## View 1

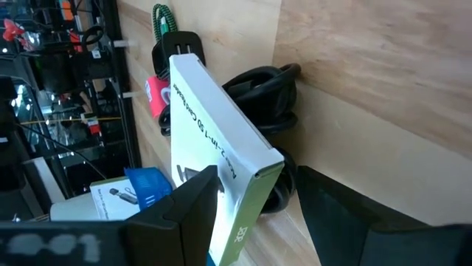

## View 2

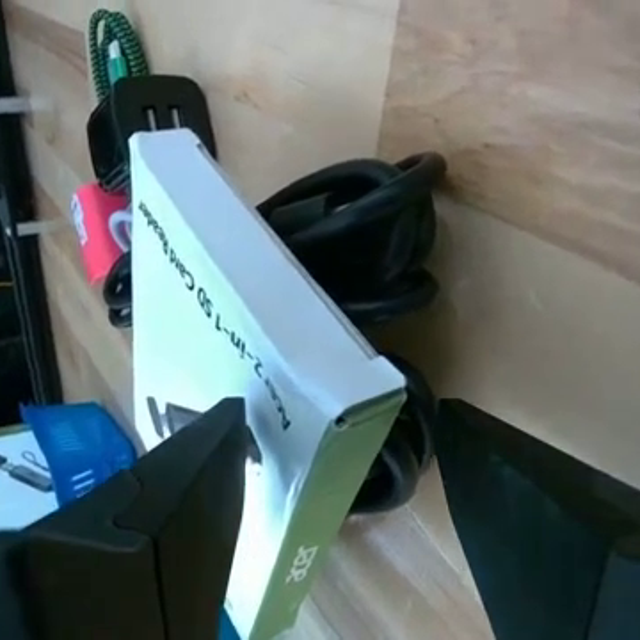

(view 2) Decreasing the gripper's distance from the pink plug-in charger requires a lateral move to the left.
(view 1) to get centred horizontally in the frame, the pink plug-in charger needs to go right.
